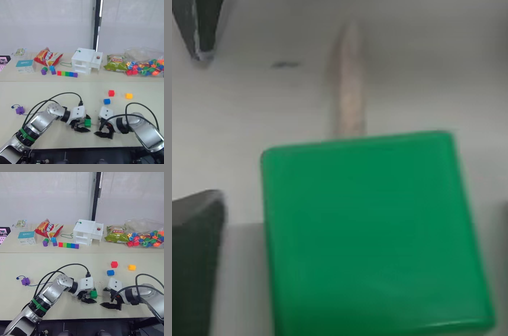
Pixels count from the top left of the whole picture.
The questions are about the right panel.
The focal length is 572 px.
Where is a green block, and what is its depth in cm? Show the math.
Position in the image: (372, 238)
Opposite edges: (271, 265), (475, 241)
Size in pixels = √((475 − 271)² + (265 − 241)²) = 205 px
True size ≈ 2.9 cm
Distance = focal length × true size ÷ size in pixels = 572 × 2.9 ÷ 205 = 8.1 cm
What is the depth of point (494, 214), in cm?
10.5
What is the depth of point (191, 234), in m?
0.07
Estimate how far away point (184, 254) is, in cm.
7.2
